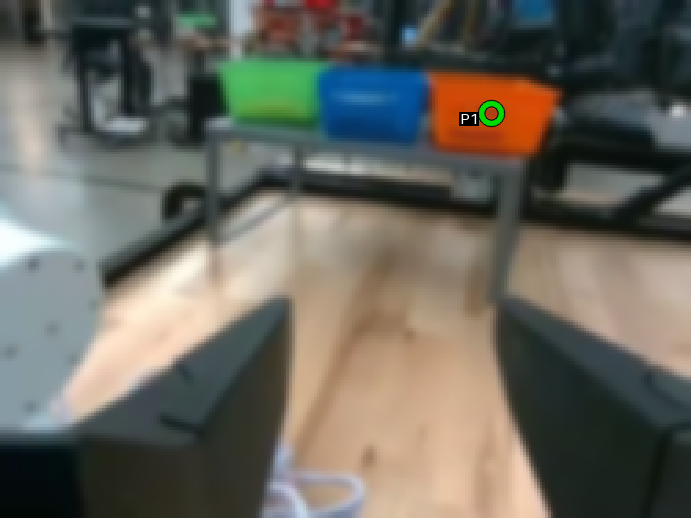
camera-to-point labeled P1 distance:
49.5 cm
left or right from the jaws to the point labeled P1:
right
